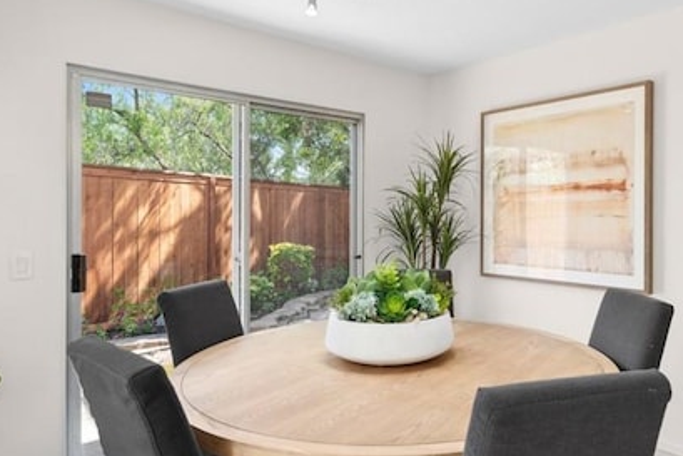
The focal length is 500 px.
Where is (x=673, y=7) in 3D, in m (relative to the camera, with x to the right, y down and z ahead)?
(1.84, -1.22, 2.51)

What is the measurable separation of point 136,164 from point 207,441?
2101 mm

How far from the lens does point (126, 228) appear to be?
2938 mm

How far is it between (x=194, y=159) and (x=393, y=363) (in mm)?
2054

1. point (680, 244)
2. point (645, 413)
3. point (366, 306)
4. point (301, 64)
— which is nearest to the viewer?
point (645, 413)

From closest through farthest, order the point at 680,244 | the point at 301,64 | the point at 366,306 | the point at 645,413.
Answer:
the point at 645,413 < the point at 366,306 < the point at 680,244 < the point at 301,64

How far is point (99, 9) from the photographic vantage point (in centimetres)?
276

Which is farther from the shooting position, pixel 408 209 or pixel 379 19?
pixel 408 209

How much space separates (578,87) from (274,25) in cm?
195

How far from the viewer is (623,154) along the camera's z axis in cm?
275

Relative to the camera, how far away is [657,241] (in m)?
2.62

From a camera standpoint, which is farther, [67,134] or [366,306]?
[67,134]

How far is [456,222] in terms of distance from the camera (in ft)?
12.6

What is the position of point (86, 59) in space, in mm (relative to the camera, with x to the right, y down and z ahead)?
(-1251, -846, 2734)

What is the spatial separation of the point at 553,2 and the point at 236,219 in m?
2.27

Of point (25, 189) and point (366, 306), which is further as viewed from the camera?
point (25, 189)

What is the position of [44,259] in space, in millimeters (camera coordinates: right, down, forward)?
(-1393, 151, 2648)

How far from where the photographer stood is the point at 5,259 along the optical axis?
2.56 meters

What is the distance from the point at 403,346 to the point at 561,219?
6.56 ft

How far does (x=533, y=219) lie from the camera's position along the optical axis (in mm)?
3273

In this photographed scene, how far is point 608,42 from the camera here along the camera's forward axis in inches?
112

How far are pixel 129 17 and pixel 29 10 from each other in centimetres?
43

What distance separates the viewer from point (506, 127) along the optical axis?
345 centimetres
